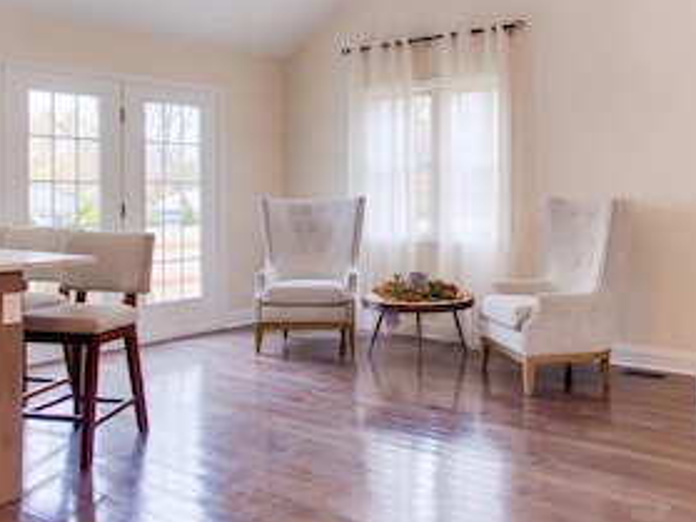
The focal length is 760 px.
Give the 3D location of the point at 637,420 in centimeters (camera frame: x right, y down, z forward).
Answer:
(148, 80, 387)

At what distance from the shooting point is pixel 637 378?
470 cm

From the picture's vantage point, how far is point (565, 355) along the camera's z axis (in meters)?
4.40

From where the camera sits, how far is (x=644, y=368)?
4.88m

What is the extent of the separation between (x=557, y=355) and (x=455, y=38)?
2520 mm

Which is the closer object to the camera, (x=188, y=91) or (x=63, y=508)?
(x=63, y=508)

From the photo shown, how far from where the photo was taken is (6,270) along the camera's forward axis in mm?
2948

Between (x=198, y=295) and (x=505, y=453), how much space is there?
3536mm

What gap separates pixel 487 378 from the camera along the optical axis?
188 inches

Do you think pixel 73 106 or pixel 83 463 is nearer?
pixel 83 463

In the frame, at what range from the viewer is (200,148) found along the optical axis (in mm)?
6308

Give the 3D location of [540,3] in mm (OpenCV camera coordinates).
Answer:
(1363, -1823, 5125)

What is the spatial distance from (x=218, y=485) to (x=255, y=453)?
380 mm

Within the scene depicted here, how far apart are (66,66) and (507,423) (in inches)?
152

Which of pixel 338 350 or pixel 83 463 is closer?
pixel 83 463

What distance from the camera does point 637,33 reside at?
4737mm

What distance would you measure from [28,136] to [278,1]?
211 centimetres

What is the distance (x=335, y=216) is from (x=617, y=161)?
216cm

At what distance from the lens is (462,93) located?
5477mm

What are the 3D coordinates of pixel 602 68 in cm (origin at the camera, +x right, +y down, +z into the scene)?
(171, -130, 489)

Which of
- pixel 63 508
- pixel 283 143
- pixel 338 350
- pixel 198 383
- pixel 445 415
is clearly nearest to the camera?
pixel 63 508

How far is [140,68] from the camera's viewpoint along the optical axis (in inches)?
228

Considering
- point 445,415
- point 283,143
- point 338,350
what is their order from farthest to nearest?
point 283,143 > point 338,350 > point 445,415
